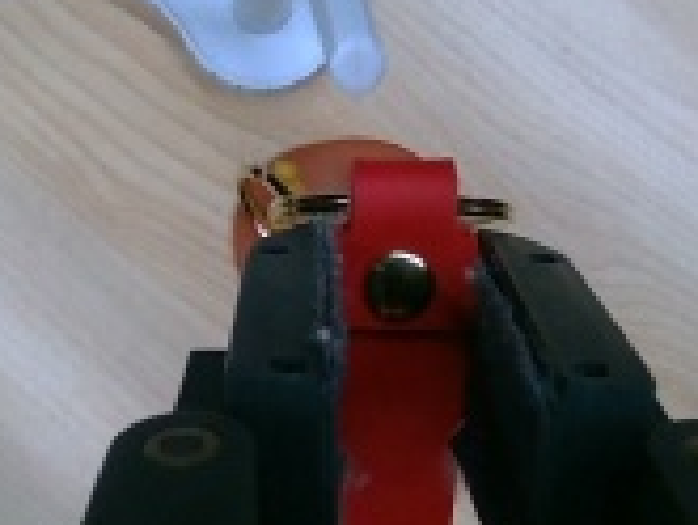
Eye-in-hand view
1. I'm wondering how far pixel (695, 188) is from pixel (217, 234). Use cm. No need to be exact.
18
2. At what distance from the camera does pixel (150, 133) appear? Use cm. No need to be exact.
33
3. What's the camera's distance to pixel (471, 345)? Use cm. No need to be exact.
10
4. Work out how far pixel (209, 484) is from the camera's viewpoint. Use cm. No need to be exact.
7
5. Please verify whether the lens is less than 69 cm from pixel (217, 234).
Yes
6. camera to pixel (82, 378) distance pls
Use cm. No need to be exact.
33
